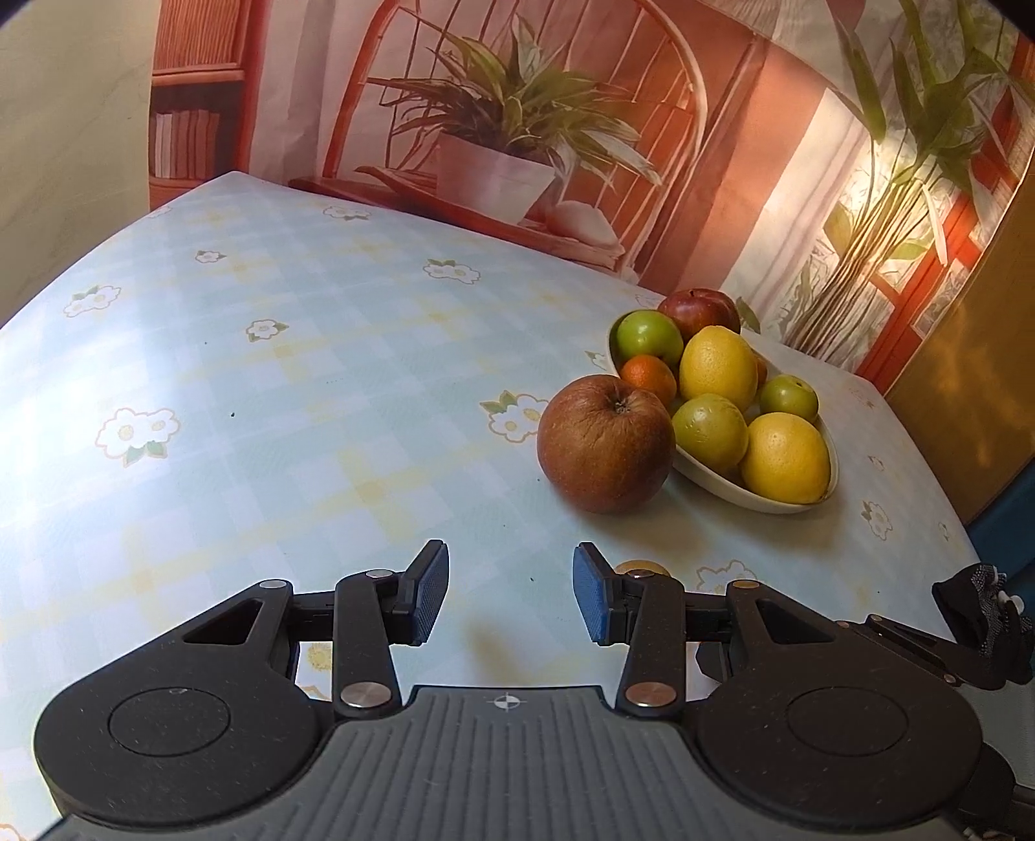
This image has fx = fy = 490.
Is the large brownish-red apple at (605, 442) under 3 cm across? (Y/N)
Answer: N
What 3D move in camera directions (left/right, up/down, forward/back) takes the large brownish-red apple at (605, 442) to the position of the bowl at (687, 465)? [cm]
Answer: right 5.5 cm / down 1.3 cm / forward 4.4 cm
